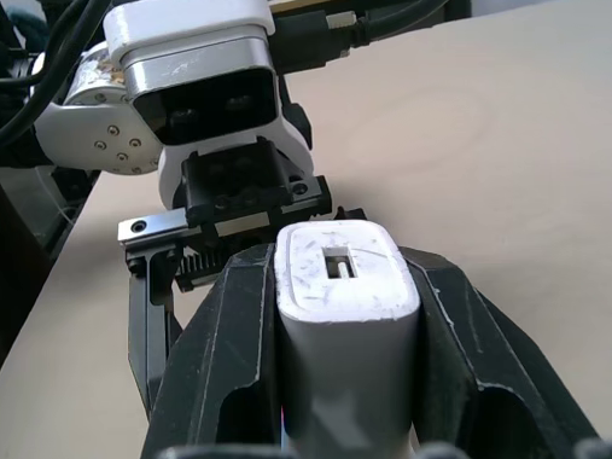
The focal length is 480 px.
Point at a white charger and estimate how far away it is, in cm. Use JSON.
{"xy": [342, 324], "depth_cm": 6.7}
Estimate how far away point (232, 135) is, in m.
0.169
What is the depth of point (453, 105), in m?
0.399
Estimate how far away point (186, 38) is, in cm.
12.6
